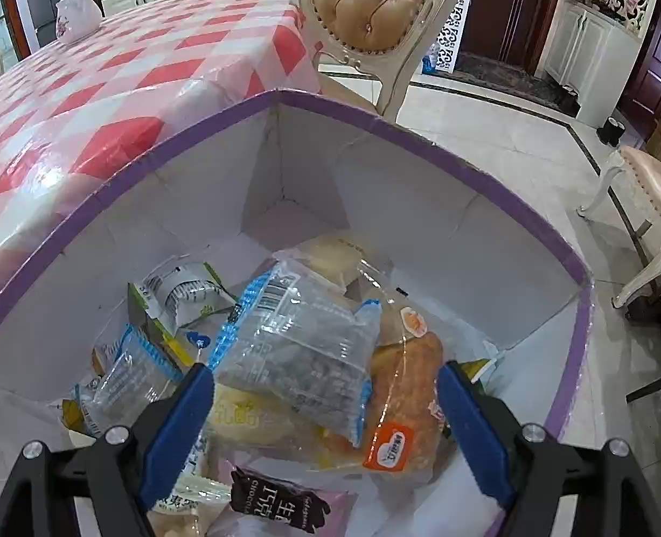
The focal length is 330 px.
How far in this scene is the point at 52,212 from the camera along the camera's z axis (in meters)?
0.145

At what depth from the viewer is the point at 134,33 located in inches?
15.25

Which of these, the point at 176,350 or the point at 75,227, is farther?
the point at 176,350

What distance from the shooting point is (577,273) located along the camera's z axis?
14.5cm

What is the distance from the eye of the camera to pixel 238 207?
26.6 centimetres

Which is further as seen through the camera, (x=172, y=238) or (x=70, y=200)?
(x=172, y=238)

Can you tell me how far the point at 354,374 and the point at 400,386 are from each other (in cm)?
3.3

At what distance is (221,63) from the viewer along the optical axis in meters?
0.239

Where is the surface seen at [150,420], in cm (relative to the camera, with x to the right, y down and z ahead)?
(-4.9, 4.1, 7.4)

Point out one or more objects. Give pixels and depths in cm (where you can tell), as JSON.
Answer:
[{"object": "orange bread packet", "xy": [403, 400], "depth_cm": 16.0}, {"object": "white teapot", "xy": [77, 12]}, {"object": "purple-rimmed white box", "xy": [398, 123]}, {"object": "dark chocolate packet", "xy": [279, 505], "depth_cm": 16.0}]

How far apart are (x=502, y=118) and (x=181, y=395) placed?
2196mm

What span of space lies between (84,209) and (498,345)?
11.57 inches

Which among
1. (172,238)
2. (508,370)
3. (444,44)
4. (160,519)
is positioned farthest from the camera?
(444,44)

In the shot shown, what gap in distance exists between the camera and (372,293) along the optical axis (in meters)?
0.200

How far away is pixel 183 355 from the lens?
18.4 cm

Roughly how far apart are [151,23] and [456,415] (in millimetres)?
696

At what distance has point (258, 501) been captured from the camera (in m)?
0.160

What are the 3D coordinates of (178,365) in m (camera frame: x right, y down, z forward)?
(-0.095, 0.060, 0.186)
